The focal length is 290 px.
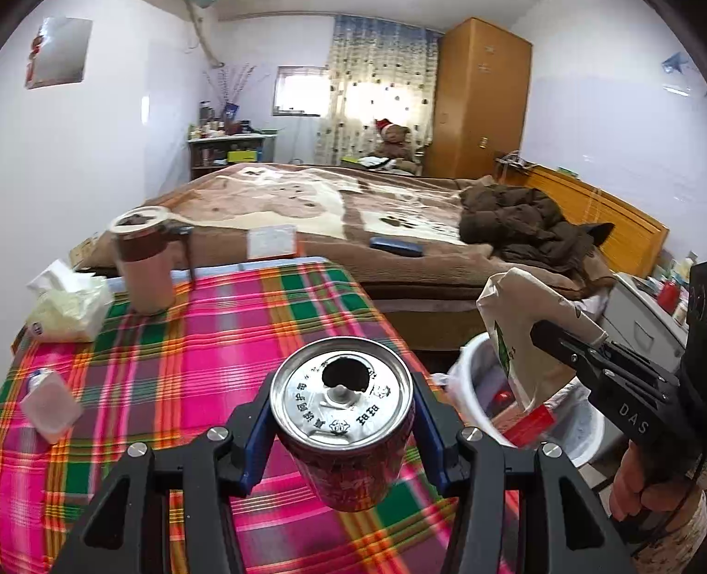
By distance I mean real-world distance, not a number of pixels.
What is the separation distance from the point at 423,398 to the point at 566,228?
3.637 ft

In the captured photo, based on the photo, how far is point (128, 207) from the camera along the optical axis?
4.315 ft

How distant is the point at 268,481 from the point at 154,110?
2.198 meters

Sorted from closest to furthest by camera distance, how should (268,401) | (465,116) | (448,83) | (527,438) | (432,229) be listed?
(268,401)
(527,438)
(432,229)
(465,116)
(448,83)

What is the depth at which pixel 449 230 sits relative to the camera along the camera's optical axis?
1047 millimetres

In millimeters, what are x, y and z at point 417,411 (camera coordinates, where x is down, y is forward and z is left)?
(43, 91, -22)

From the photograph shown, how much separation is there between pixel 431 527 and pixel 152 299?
0.405 metres

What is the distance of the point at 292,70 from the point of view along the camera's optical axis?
6.705ft

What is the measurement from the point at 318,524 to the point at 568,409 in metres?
0.394

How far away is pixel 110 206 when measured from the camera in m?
1.132

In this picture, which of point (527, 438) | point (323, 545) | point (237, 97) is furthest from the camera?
point (237, 97)

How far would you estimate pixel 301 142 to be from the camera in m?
2.406

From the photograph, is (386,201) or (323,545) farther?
(386,201)

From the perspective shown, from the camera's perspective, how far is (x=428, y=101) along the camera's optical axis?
7.060 ft

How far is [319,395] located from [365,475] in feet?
0.108

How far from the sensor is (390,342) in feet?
1.126

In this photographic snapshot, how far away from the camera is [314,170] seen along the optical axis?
1631 millimetres

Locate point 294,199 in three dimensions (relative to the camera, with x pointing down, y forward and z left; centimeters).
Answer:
(-34.1, 105.4, 22.5)

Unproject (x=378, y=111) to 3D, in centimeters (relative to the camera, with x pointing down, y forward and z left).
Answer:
(-160.9, 226.3, -23.7)

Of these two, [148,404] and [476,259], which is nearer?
[148,404]

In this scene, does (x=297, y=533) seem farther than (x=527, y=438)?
No

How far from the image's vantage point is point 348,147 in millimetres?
2425

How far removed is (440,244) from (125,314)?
819mm
